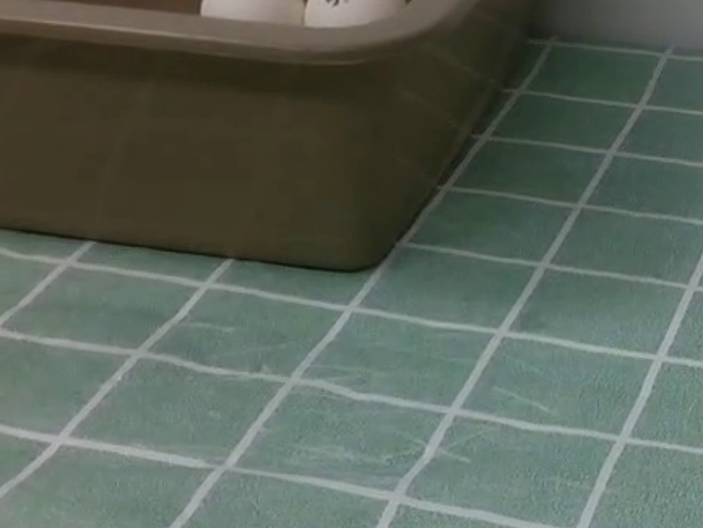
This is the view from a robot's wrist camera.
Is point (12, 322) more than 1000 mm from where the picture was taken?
No

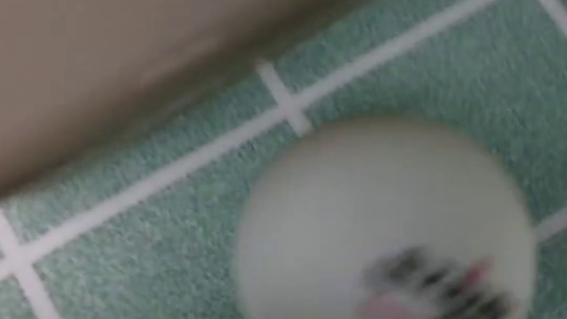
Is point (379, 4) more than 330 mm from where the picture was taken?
No

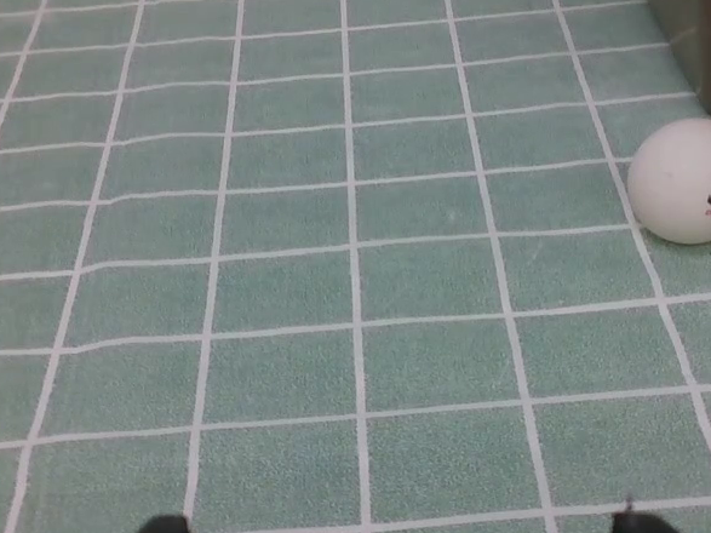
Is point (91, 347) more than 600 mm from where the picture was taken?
No

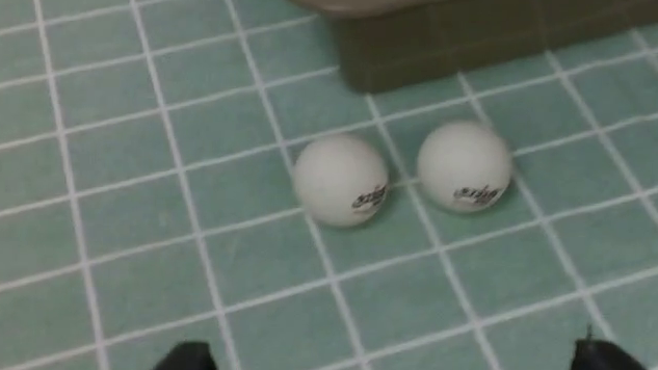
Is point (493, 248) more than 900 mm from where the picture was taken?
No

